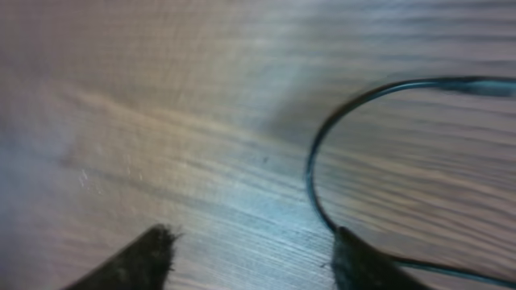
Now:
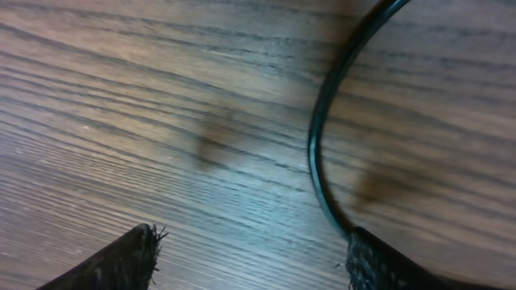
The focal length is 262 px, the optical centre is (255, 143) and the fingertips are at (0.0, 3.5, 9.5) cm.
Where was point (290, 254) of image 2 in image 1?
[297, 241]
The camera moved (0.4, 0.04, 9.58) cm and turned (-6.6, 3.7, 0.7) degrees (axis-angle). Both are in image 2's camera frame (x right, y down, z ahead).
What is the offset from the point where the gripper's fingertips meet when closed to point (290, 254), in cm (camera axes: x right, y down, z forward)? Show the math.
In image 1: (297, 241)
Lens distortion: small
Without the rotation = (297, 241) rotated by (6.6, -3.7, -0.7) degrees = (280, 207)
Disparity in y = 207 − 254 = -47 px
Pixels from centre = 207 − 143 = 64 px
Depth = (focal length × move down − pixels from centre × move ahead) / disparity = (262 × 0.04 − 64 × 9.58) / (-47) = (10.48 − 613.12) / (-47) = -602.64 / (-47) = 12.8 cm
Right of the camera = (x − centre x) × depth / focal length = (290 − 255) × 12.8 / 262 = 1.7 cm
Down from the camera = (y − centre y) × depth / focal length = (254 − 143) × 12.8 / 262 = 5.4 cm
Offset = (right, down, depth) − fingertips = (1.7, 5.4, 12.8) − (0.0, 3.5, 9.5) = (1.7, 1.9, 3.3) cm
Is that point where the fingertips would close? no
